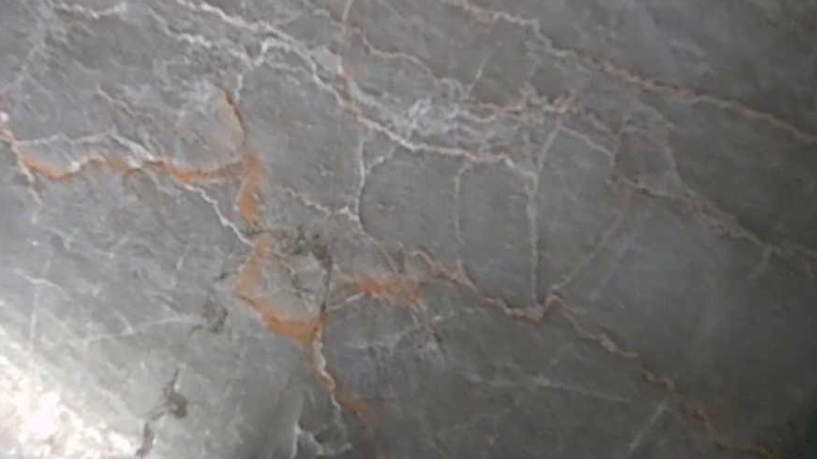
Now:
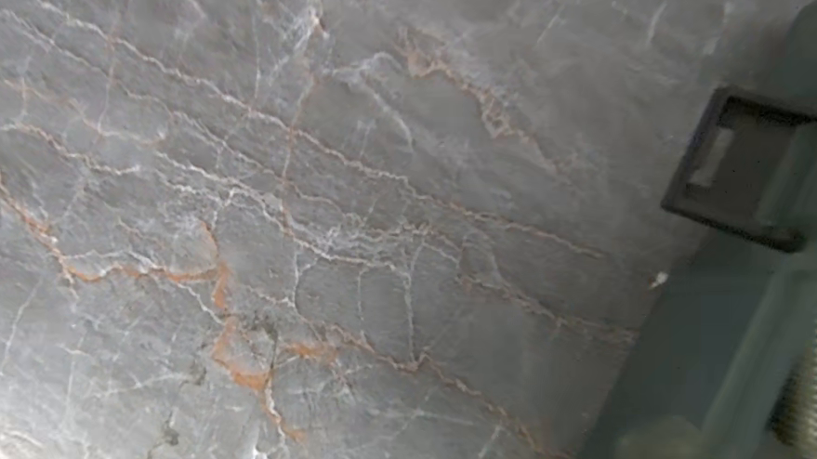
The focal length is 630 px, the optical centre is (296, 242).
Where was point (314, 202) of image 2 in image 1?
[391, 60]
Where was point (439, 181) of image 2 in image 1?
[590, 27]
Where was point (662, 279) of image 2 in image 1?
out of view
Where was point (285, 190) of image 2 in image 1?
[347, 41]
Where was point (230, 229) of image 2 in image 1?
[262, 101]
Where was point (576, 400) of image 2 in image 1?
[785, 369]
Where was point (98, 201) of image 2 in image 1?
[65, 58]
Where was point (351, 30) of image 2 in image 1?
out of view
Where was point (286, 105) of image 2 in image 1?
out of view
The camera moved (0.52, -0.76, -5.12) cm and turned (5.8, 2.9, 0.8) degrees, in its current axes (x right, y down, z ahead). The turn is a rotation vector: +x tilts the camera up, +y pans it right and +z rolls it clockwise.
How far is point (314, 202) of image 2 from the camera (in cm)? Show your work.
Match in image 1: (391, 60)
Lens distortion: small, but non-square pixels can throw off triangulation
Depth ~ 15.5 cm
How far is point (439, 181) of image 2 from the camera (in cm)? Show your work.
Match in image 1: (590, 27)
Lens distortion: small, but non-square pixels can throw off triangulation
Depth ~ 15.4 cm
